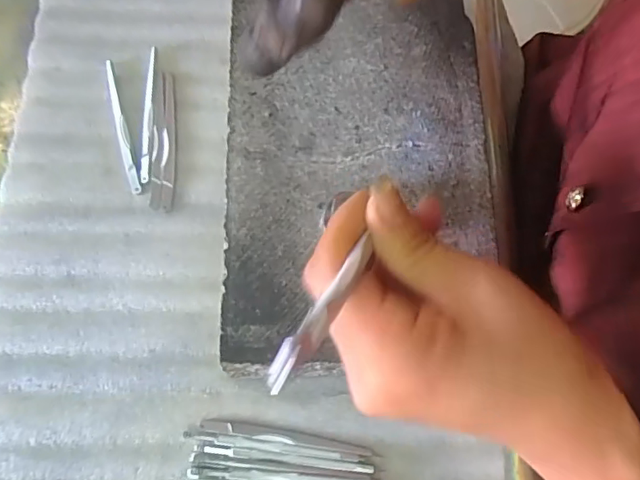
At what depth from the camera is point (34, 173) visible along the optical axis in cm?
34.9

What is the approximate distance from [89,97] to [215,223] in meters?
0.132

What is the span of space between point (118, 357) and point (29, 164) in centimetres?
14.6

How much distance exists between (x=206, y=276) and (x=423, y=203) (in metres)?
0.166

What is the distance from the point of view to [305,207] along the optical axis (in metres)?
0.279

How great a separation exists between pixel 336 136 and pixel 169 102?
0.136 m

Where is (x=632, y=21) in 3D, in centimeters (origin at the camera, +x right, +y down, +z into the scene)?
(13.5, -9.5, 20.5)

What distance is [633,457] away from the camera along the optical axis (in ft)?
0.558

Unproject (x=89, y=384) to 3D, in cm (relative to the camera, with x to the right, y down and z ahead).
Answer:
(-13.7, 8.7, 31.2)

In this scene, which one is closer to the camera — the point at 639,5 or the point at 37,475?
the point at 639,5

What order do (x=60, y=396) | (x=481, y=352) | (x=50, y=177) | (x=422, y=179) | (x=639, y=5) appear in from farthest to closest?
(x=50, y=177), (x=60, y=396), (x=422, y=179), (x=639, y=5), (x=481, y=352)

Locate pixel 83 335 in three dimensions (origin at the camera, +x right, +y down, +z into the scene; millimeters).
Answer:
(-144, 59, 320)

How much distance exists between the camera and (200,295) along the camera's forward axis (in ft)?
1.058

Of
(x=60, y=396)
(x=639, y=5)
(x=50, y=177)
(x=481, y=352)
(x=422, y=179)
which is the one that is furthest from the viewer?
(x=50, y=177)

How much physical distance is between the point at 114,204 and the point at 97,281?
0.170 feet

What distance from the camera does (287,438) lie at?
0.298 metres

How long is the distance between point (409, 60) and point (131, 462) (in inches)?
11.40

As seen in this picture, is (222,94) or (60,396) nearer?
(60,396)

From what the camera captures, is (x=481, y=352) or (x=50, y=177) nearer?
(x=481, y=352)

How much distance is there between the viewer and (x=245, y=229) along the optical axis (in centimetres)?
27.7

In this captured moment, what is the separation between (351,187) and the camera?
0.282 m

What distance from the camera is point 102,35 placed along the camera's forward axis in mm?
376

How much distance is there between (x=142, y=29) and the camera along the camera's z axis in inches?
14.85
